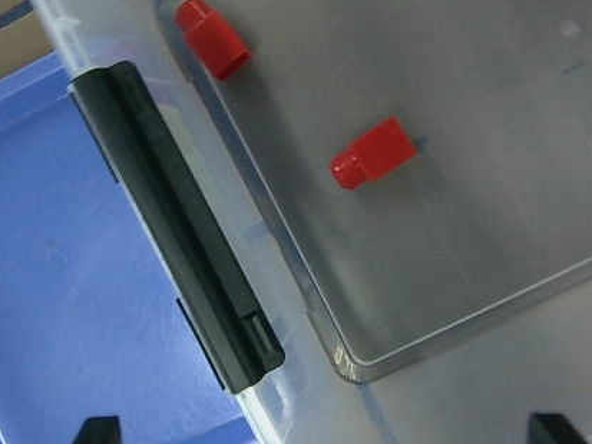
Using depth, how far is the spot at pixel (x=102, y=322) from the spot at pixel (x=78, y=29) (m)?
0.263 meters.

Estimate the true distance between the spot at pixel (x=462, y=275) and the spot at pixel (x=227, y=381). Use m.
0.228 meters.

How far is the spot at pixel (x=359, y=0) from the spot at pixel (x=489, y=46) (m)?
0.100 meters.

farther from camera: the spot at pixel (x=489, y=46) than the spot at pixel (x=214, y=320)? Return a boolean.
True

How far into the scene is the spot at pixel (x=462, y=275), counting from the camera (m)?
0.496 meters.

I'm trying to figure out if the spot at pixel (x=359, y=0) or the spot at pixel (x=78, y=29) is closer to the camera. Which?
The spot at pixel (x=78, y=29).

